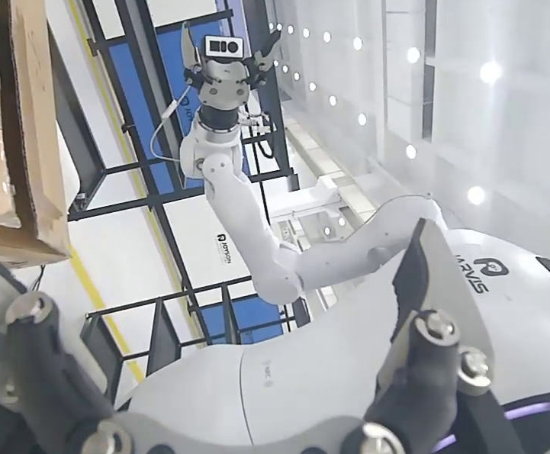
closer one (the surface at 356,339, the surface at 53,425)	surface at 53,425
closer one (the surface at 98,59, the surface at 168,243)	surface at 98,59
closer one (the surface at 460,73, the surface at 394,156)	surface at 460,73
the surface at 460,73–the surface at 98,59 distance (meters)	4.6
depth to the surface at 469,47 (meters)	4.8
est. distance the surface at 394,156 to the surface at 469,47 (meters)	1.9
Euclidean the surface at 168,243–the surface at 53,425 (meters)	3.5
